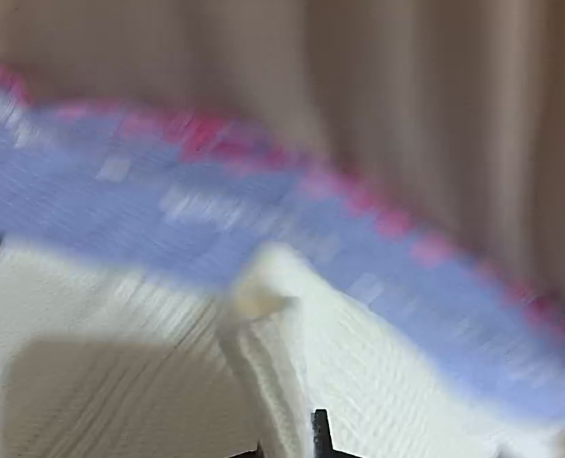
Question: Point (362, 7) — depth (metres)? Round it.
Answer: Somewhere near 0.28 m.

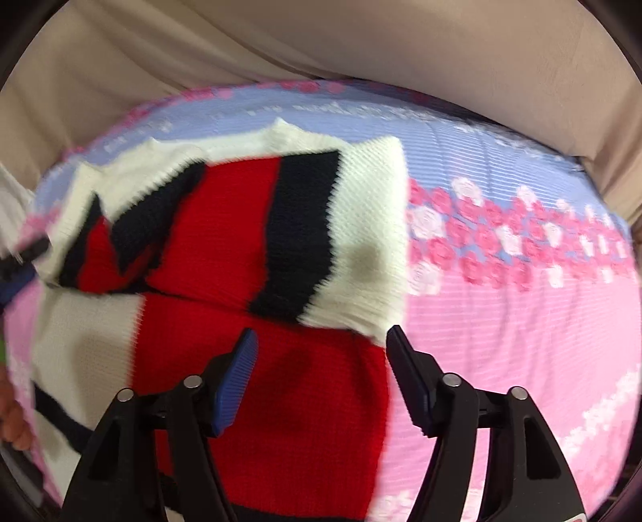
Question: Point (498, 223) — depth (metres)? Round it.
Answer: Somewhere near 0.22 m.

